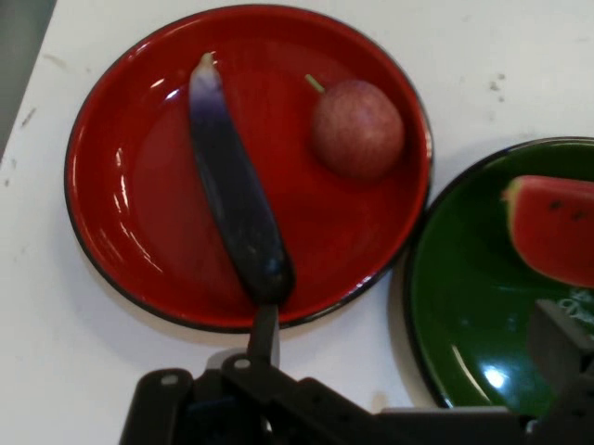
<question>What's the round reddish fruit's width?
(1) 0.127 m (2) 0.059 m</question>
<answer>2</answer>
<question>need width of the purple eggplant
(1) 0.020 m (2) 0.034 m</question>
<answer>2</answer>
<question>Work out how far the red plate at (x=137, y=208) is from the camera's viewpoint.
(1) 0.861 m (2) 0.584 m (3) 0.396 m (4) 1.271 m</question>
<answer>3</answer>
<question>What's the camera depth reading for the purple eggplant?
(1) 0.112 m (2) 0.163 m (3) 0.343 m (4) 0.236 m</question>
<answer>3</answer>
